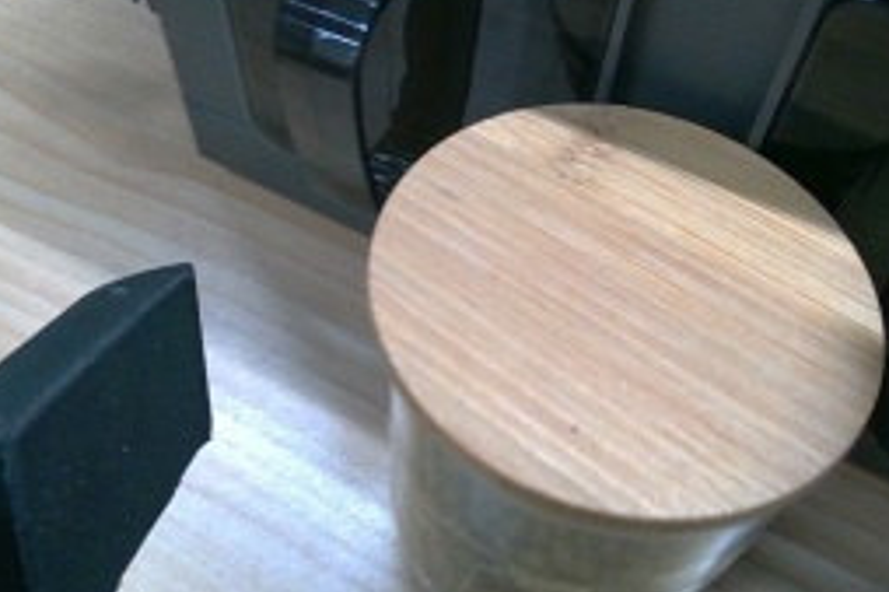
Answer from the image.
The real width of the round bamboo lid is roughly 6 cm.
